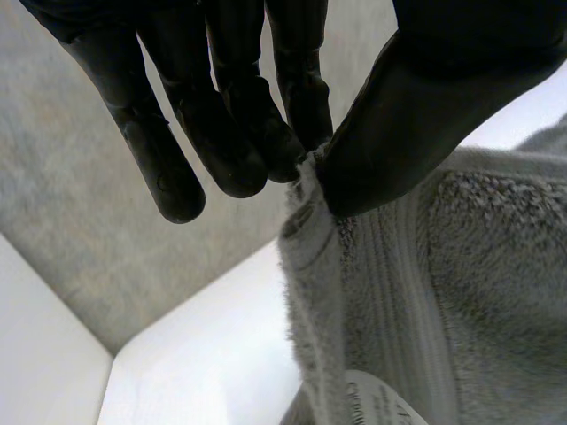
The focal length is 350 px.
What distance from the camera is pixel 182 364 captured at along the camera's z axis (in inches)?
19.37

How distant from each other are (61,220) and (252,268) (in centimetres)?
35.0

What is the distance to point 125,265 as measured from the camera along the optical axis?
65.0 centimetres

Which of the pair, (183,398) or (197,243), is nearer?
(183,398)

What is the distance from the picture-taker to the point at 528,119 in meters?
0.660

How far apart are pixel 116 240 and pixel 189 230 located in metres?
0.131

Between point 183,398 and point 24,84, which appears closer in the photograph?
point 183,398

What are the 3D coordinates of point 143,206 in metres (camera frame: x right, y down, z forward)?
(-0.263, -0.016, 0.645)

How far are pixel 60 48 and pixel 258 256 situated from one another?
49.9 cm

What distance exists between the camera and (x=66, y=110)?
581 millimetres

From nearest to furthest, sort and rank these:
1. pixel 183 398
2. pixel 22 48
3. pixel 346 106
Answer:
pixel 183 398 < pixel 22 48 < pixel 346 106

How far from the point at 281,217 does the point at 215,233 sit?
0.462 ft

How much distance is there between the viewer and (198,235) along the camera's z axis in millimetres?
687

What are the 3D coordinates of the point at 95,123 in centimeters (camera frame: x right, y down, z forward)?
(-32.7, -16.0, 59.8)

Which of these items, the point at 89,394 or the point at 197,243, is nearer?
the point at 89,394

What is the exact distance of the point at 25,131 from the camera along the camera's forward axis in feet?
1.858

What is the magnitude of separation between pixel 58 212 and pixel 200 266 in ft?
0.881

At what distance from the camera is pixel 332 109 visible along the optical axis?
0.740 metres

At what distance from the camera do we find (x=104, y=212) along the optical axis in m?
0.625

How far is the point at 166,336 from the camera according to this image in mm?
600

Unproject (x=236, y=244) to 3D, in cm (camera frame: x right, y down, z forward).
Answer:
(-9.9, 6.0, 71.4)

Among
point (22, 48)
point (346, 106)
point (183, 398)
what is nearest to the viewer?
point (183, 398)

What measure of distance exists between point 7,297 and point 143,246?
0.709ft
